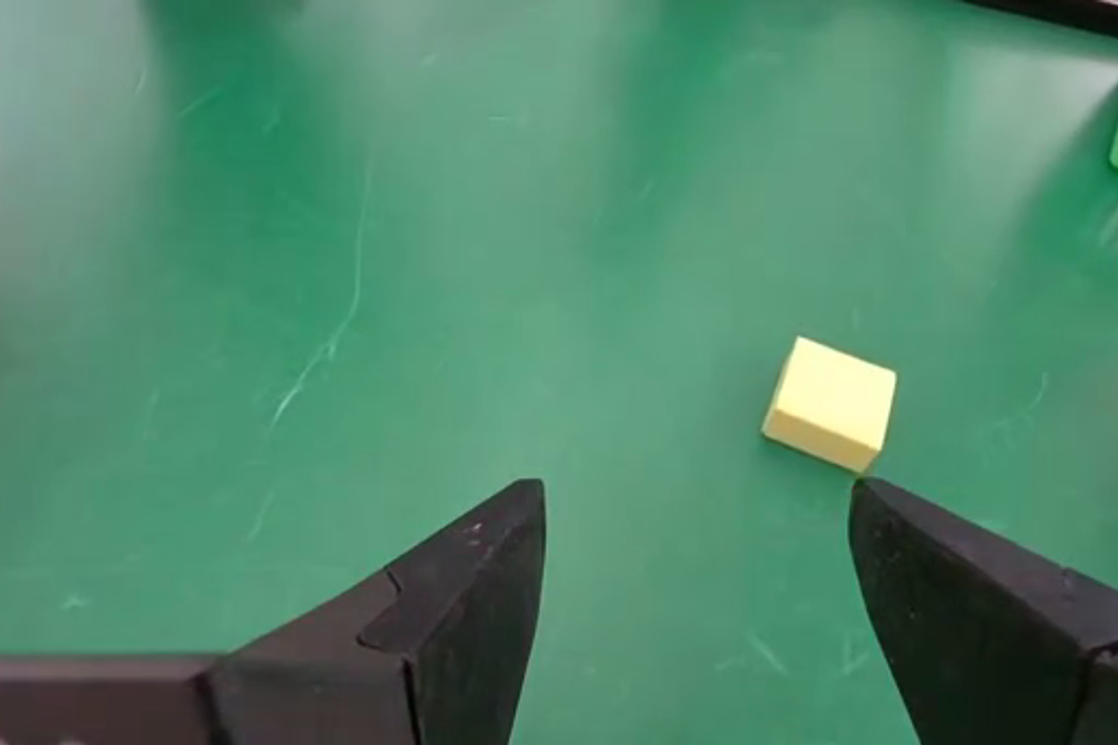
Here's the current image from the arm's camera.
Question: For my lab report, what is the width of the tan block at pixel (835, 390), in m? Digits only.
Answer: 0.031

